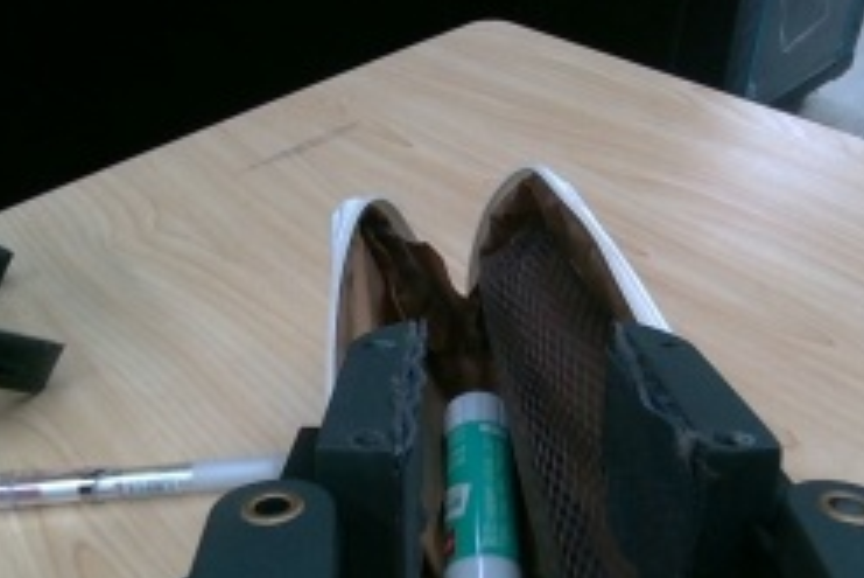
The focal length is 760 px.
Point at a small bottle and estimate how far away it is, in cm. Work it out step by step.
Location: (484, 569)
Edges: (449, 533), (515, 528)
Apparent span = √((515 − 449)² + (533 − 528)²) = 66 px
Real span ≈ 2.2 cm
Distance = focal length × real span ÷ apparent span = 760 × 2.2 ÷ 66 = 25.3 cm
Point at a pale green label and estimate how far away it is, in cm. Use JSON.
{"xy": [477, 457], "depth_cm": 26.3}
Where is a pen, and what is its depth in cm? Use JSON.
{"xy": [8, 488], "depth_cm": 29.0}
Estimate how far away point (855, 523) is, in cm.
6.8
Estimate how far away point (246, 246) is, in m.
0.412
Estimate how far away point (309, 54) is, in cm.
111.9
